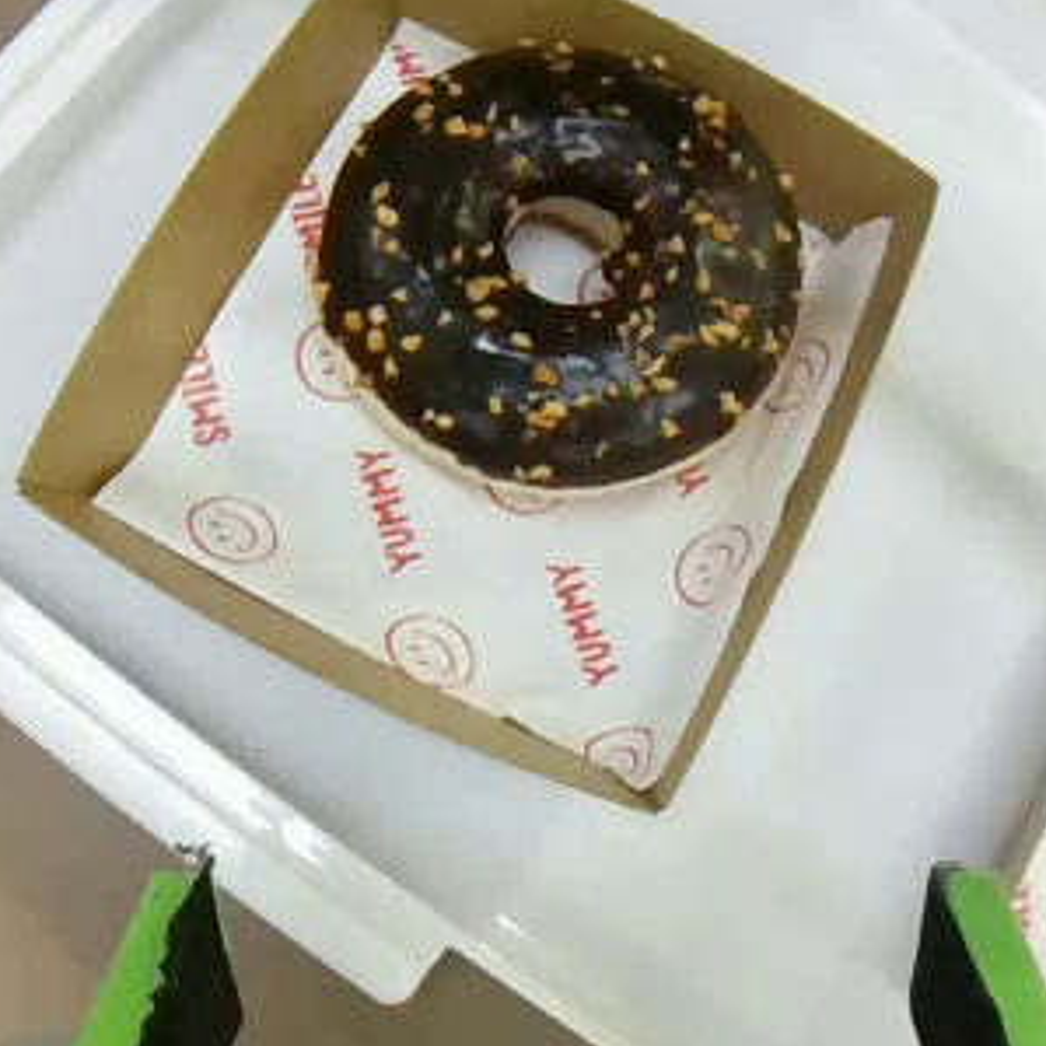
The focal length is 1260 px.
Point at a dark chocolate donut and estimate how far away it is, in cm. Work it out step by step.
Position in the image: (533, 390)
Edges: (400, 101), (726, 427)
Apparent size = √((726 − 400)² + (427 − 101)²) = 461 px
True size ≈ 8.8 cm
Depth = focal length × true size / apparent size = 1260 × 8.8 / 461 = 24.1 cm
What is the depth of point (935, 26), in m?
0.285
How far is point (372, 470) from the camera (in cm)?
24.8
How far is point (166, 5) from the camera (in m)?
0.240
